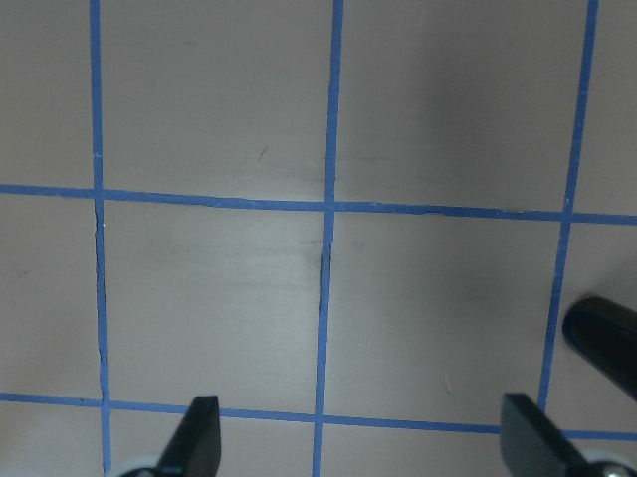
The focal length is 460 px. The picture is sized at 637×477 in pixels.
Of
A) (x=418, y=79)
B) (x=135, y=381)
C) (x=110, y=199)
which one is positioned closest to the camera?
(x=418, y=79)

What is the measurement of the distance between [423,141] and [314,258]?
16.3cm

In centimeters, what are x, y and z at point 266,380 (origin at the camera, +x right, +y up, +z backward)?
(-6.2, -15.7, -50.5)

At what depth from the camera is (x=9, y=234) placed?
49.0 centimetres

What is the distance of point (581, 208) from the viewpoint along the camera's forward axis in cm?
46.4

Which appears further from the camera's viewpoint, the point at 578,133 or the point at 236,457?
the point at 236,457

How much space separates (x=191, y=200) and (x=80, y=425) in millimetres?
294

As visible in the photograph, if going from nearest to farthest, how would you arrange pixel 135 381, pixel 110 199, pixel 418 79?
pixel 418 79 < pixel 110 199 < pixel 135 381

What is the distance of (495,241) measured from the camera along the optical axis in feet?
1.55

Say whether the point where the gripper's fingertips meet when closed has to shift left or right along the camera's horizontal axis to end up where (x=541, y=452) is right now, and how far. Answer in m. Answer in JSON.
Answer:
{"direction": "right", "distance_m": 0.045}

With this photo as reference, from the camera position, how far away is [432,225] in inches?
18.57

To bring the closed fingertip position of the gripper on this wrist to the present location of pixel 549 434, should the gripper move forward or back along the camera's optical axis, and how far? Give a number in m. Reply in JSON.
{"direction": "back", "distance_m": 0.042}

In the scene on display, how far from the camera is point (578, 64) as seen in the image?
44.1cm

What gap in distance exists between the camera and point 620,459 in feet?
1.66

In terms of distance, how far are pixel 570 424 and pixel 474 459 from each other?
0.11 m

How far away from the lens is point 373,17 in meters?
0.44

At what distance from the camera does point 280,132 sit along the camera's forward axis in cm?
46.2

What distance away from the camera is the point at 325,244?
1.570 ft

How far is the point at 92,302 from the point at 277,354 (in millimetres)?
208

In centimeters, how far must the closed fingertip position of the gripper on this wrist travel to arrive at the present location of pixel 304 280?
32.7

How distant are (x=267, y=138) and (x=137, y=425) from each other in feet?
1.16

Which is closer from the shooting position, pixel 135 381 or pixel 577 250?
pixel 577 250

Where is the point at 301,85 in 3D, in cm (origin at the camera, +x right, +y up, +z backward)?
(-2.1, 15.0, -45.4)

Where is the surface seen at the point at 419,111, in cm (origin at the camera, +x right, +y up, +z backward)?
(9.5, 12.4, -45.4)

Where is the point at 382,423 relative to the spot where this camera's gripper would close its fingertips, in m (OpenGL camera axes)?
(0.054, -0.148, -0.348)

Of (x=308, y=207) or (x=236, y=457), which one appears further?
(x=236, y=457)

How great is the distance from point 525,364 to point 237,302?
31.5 centimetres
